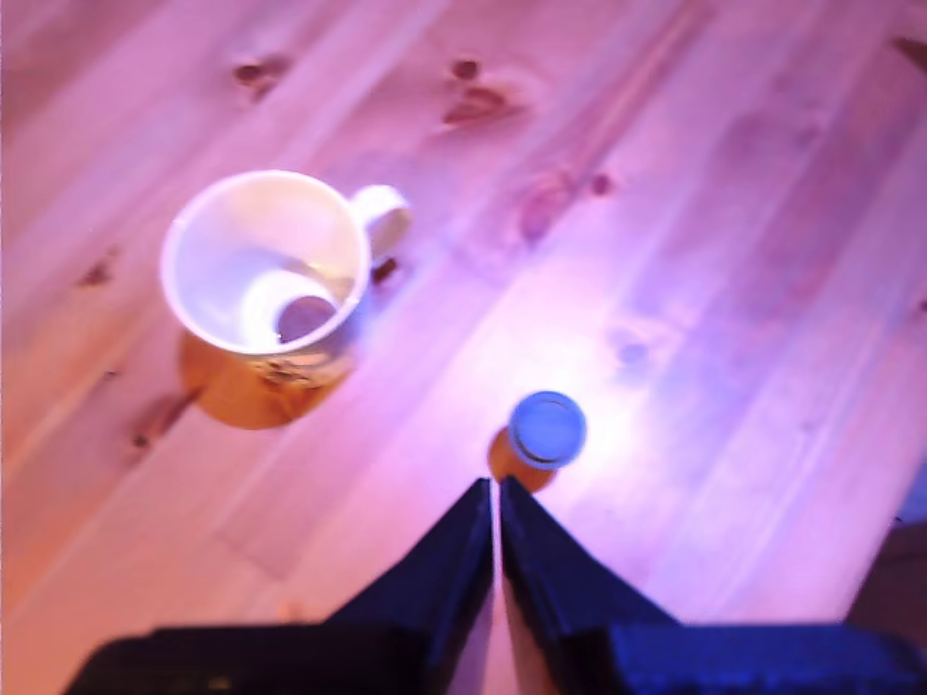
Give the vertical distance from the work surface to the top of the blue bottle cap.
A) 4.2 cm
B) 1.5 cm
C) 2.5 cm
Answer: A
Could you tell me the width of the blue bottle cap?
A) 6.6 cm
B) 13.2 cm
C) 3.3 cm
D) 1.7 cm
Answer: C
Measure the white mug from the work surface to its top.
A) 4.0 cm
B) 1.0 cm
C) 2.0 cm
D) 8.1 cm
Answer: D
